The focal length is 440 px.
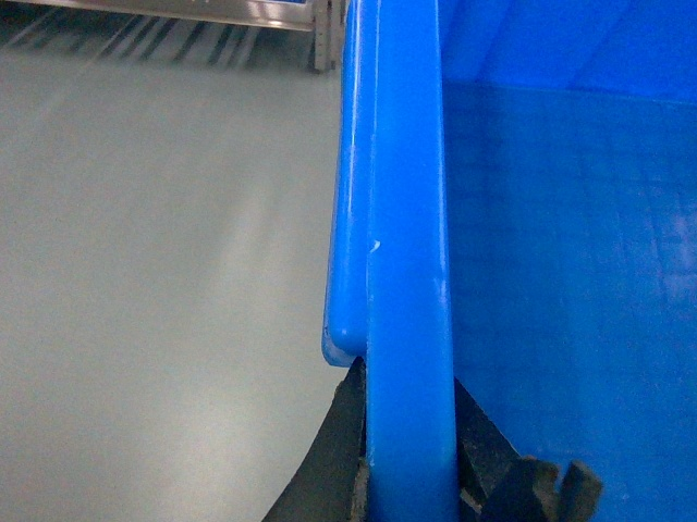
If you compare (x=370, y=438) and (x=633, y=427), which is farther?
(x=633, y=427)

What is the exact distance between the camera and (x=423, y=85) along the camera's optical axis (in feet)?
0.289

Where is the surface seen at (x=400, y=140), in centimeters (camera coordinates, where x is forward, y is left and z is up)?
(8.4, -0.8, 2.5)

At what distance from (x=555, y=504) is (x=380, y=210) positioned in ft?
0.178

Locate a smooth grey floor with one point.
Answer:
(164, 251)

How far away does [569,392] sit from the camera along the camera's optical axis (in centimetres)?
23.6

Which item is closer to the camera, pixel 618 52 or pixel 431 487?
pixel 431 487

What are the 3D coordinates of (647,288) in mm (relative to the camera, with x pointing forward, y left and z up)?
(261, -173, -10)

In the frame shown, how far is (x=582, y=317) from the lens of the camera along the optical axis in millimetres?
250

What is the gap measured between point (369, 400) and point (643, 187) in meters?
0.288

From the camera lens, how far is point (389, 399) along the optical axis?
72 millimetres

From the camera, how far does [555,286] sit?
0.833ft

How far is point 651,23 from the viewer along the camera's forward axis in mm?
239

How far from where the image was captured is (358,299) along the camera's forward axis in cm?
7.9

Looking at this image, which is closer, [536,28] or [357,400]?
[357,400]

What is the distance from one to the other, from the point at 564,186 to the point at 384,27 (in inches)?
8.64

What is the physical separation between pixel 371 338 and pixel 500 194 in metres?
0.222

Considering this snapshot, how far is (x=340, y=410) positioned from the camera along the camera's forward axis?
0.252ft
